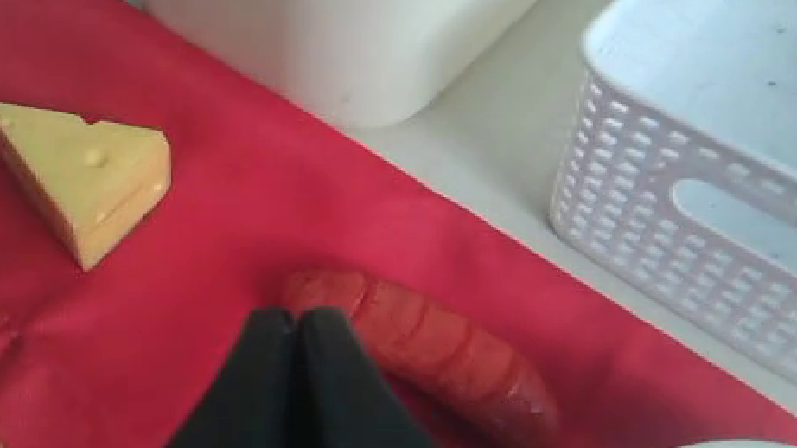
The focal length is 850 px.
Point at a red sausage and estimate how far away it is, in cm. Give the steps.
Location: (422, 341)
Endpoints: (309, 269), (557, 428)
Apparent span = sqrt((557 - 309)**2 + (428 - 269)**2) = 295 px
Actual span ~ 8.9 cm
Depth = focal length * actual span / apparent span = 850 * 8.9 / 295 = 25.6 cm
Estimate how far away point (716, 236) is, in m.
0.266
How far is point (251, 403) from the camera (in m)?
0.089
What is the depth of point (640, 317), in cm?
30.1
